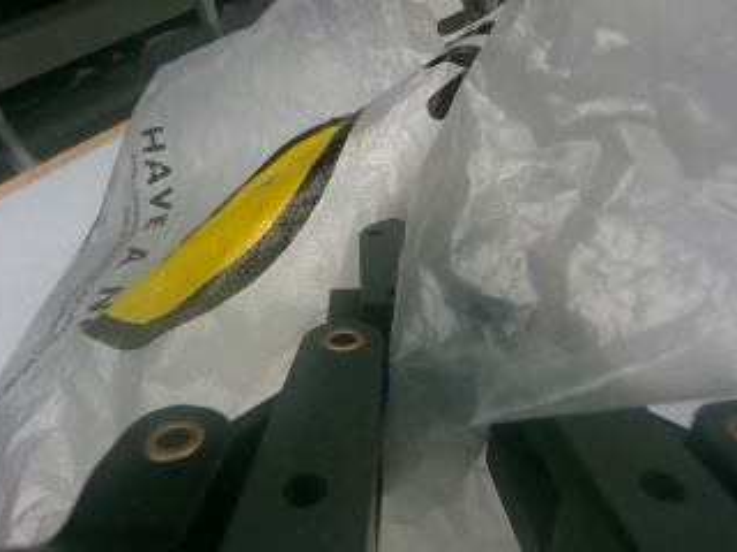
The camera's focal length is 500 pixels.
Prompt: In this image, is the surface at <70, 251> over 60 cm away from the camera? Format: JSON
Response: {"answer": false}

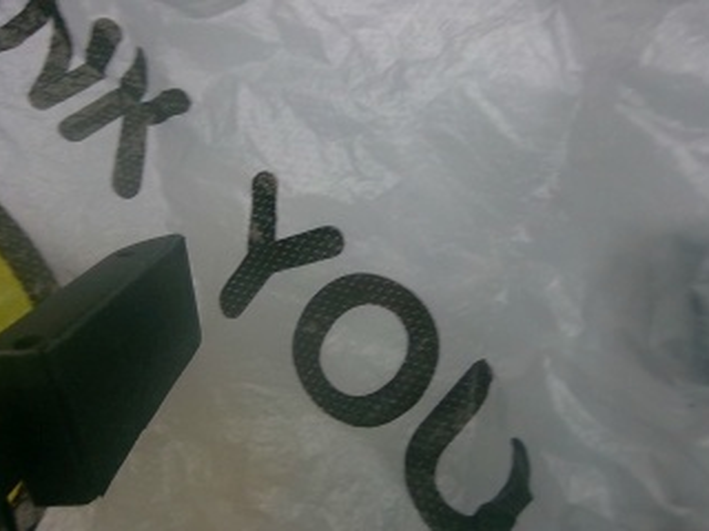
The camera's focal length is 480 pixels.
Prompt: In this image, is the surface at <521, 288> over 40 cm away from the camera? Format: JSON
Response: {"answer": false}

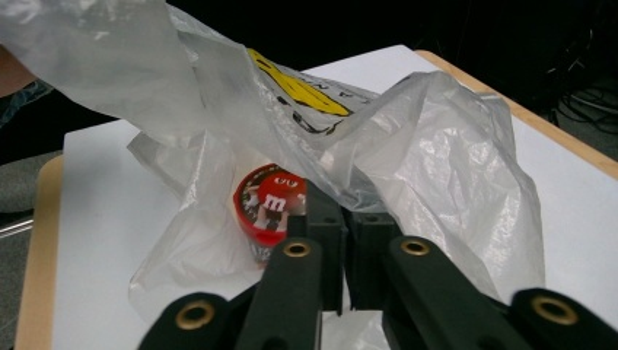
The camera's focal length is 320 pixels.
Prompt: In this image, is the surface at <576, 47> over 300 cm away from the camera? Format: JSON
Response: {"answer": false}

